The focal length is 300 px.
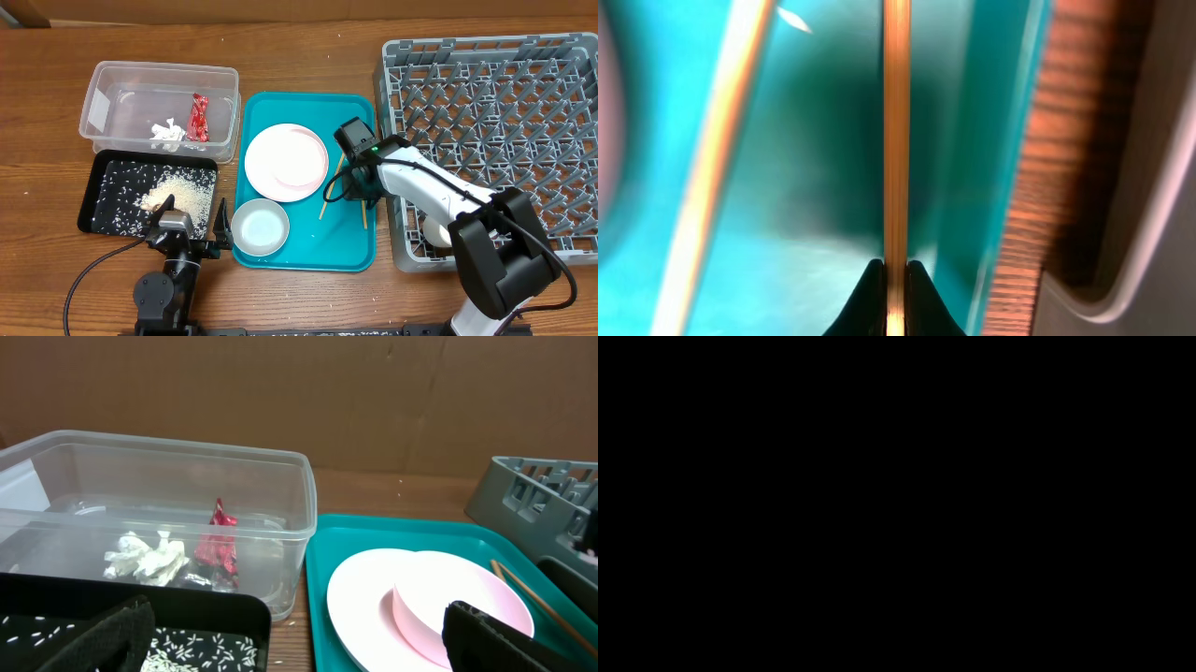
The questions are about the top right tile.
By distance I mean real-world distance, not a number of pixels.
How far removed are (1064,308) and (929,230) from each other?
0.176 feet

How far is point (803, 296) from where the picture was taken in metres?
0.11

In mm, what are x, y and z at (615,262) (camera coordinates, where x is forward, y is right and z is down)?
(105, -98, 33)

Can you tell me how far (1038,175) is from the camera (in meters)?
0.10

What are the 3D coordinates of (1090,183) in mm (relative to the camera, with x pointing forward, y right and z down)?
(100, 65, 6)

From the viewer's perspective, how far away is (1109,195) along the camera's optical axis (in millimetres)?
101

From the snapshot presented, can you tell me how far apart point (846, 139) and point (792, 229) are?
37 mm

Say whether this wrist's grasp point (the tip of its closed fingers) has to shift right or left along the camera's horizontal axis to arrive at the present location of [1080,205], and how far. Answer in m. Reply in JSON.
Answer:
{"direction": "right", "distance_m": 0.063}

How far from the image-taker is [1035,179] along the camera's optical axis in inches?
3.89

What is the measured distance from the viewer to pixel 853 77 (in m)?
0.09

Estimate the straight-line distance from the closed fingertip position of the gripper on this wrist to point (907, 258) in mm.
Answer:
13

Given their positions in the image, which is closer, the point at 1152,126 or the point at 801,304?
the point at 1152,126

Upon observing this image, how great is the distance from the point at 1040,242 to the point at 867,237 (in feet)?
0.20

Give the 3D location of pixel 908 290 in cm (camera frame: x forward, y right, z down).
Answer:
(7.4, 0.4, 3.0)

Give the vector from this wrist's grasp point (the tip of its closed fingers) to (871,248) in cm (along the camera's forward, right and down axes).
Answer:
(1.0, -0.8, -0.6)

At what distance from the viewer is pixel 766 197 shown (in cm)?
10.0

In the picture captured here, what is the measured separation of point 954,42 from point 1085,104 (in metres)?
0.04

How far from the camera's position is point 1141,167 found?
3.63 inches

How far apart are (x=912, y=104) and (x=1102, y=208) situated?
74 millimetres

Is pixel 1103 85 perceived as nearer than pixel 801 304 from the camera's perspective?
Yes

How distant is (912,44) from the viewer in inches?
3.40

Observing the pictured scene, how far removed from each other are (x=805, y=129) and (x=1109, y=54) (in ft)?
0.31

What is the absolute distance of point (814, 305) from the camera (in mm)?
112
